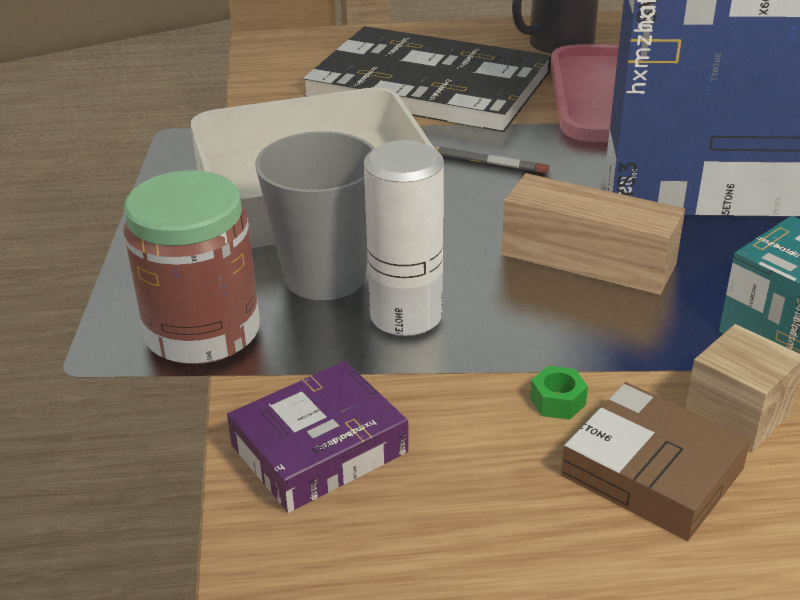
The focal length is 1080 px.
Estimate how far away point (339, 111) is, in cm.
100.6
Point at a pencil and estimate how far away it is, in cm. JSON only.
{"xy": [493, 159], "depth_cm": 97.5}
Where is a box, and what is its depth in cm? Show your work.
Pixel: (655, 459)
Endpoints: (587, 421), (724, 492)
Apparent span = √((724 − 587)² + (492 − 421)²) = 154 px
Physical span ≈ 9.0 cm
Distance = focal length × physical span / apparent span = 1080 × 9.0 / 154 = 63.1 cm
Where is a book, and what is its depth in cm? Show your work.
Pixel: (435, 75)
Endpoints: (322, 61), (532, 94)
Apparent span = √((532 − 322)² + (94 − 61)²) = 213 px
Physical span ≈ 22.0 cm
Distance = focal length × physical span / apparent span = 1080 × 22.0 / 213 = 111.5 cm
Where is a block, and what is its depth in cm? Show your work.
Pixel: (592, 232)
Endpoints: (503, 213), (677, 252)
Apparent span = √((677 − 503)² + (252 − 213)²) = 178 px
Physical span ≈ 13.4 cm
Distance = focal length × physical span / apparent span = 1080 × 13.4 / 178 = 81.3 cm
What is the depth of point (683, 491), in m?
0.616
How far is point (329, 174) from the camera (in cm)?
83.0
